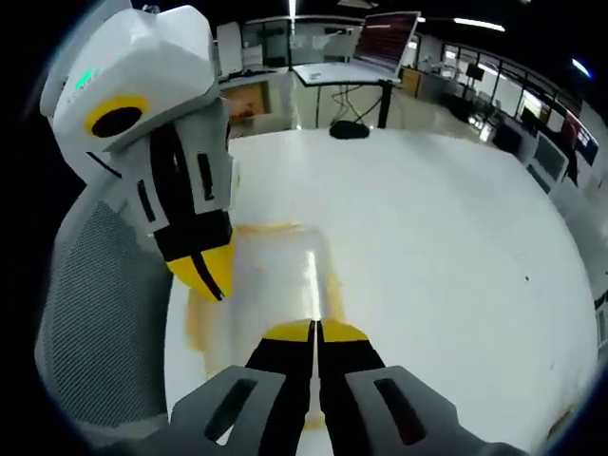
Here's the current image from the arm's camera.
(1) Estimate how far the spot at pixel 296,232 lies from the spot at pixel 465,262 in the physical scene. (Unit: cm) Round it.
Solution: 26 cm.
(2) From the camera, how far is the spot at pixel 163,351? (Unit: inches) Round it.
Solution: 7 in.
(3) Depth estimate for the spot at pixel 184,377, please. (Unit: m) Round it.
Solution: 0.15 m.
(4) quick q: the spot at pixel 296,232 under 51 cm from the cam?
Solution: Yes.
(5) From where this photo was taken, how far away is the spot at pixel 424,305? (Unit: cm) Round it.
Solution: 20 cm.
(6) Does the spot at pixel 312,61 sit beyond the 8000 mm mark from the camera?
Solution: No.
